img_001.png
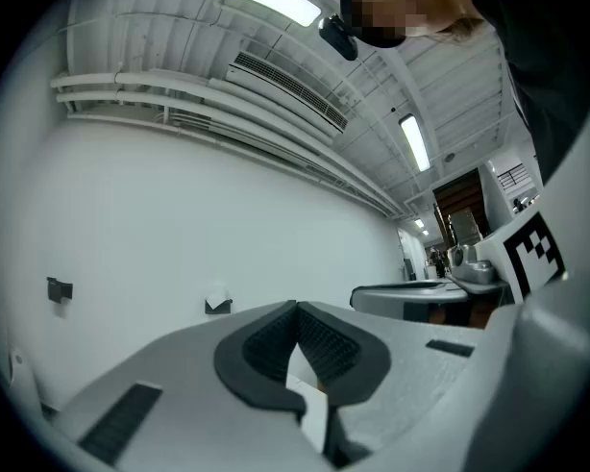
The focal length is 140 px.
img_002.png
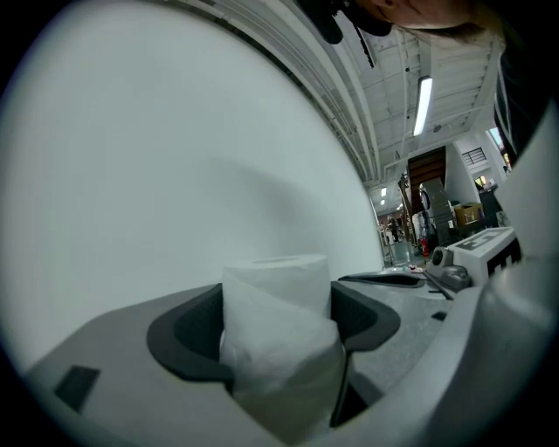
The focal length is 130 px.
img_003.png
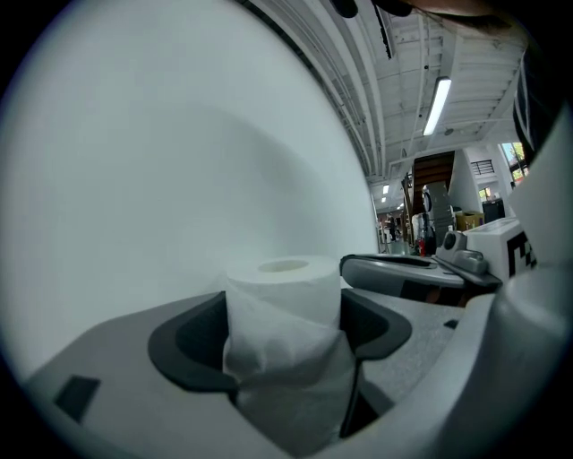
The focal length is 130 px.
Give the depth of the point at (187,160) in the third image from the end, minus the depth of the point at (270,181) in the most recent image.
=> 2.6 feet
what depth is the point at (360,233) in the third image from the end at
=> approximately 7.1 feet
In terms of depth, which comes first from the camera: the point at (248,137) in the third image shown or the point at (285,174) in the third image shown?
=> the point at (248,137) in the third image shown
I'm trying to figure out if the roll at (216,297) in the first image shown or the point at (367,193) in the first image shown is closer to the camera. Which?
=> the roll at (216,297) in the first image shown
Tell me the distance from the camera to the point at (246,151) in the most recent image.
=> approximately 0.5 feet
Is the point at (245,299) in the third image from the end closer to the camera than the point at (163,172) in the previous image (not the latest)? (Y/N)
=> N
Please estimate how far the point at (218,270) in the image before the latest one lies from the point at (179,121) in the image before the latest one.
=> approximately 0.7 feet
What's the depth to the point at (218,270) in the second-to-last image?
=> approximately 0.4 feet
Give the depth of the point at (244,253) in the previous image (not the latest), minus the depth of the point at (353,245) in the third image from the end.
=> -5.9 feet
